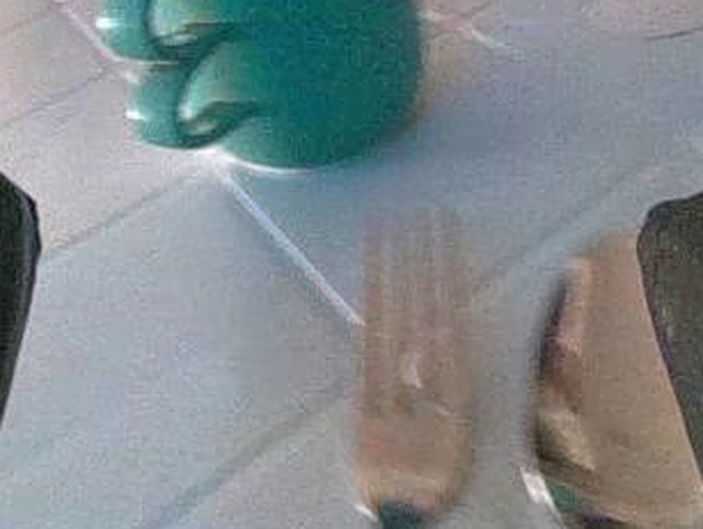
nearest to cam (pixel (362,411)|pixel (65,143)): pixel (362,411)
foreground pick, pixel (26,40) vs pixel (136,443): pixel (136,443)
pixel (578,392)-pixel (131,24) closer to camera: pixel (578,392)
